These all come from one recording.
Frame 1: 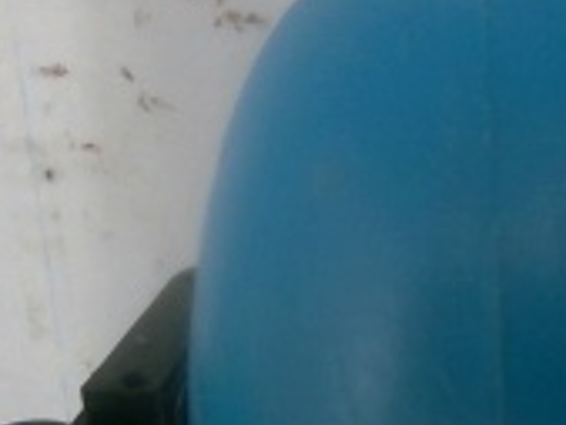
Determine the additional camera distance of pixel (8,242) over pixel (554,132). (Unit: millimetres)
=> Looks like 182 mm.
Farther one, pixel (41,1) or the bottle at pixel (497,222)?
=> Pixel (41,1), by depth.
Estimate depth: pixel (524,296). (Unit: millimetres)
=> 63 mm, roughly.
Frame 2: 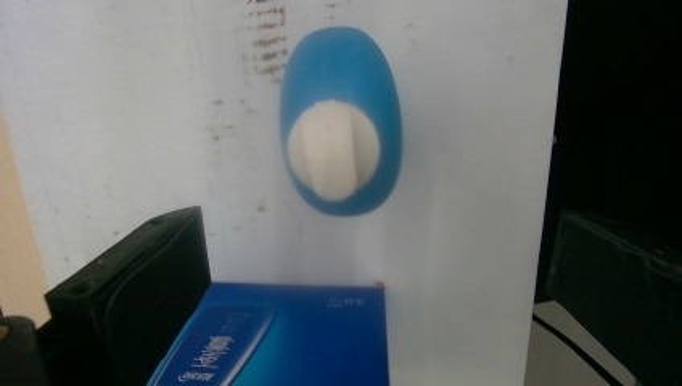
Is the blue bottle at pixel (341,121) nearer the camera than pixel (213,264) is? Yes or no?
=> yes
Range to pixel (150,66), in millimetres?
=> 308 mm from the camera.
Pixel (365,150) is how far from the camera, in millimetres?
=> Around 120 mm.
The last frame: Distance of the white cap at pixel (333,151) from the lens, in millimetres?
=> 115 mm, roughly.
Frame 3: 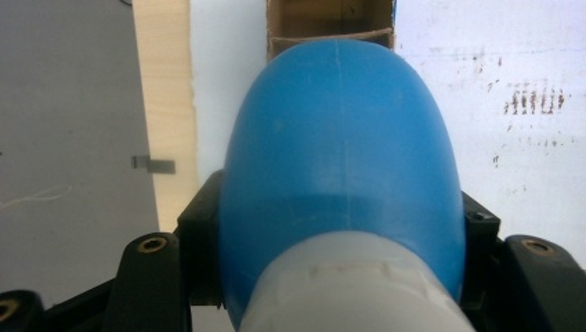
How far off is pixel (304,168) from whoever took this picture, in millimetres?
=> That's 68 mm.
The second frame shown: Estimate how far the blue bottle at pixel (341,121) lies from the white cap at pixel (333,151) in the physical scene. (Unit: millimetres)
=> roughly 11 mm
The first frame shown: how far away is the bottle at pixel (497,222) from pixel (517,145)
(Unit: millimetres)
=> I'd say 8 mm.
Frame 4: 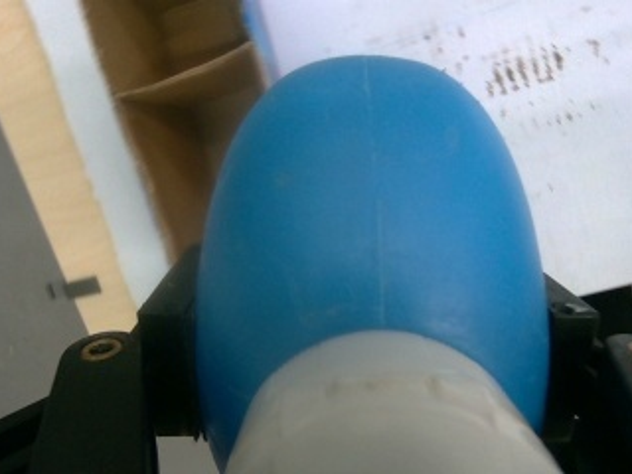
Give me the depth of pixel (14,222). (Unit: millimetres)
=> It's roughly 1158 mm from the lens.
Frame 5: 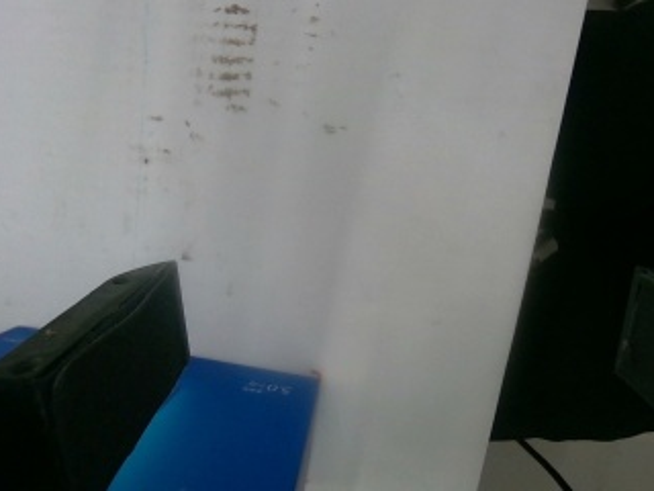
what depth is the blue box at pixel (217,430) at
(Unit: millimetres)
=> Estimated at 268 mm.
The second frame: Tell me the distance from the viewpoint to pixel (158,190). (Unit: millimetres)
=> 336 mm or so.
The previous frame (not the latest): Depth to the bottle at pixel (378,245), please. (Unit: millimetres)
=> The bottle at pixel (378,245) sits about 67 mm away.
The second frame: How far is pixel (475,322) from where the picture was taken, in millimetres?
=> I'd say 340 mm.
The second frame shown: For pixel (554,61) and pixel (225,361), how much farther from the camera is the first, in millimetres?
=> Pixel (554,61) is 40 mm farther back.
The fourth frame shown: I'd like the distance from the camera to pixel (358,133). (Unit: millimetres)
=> It's about 74 mm away.
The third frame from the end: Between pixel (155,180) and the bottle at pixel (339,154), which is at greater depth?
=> Pixel (155,180), I'd say.
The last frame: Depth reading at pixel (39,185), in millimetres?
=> About 347 mm.
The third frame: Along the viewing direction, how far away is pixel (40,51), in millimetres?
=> Depth: 1095 mm.
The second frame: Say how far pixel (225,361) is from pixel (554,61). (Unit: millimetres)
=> I get 339 mm.
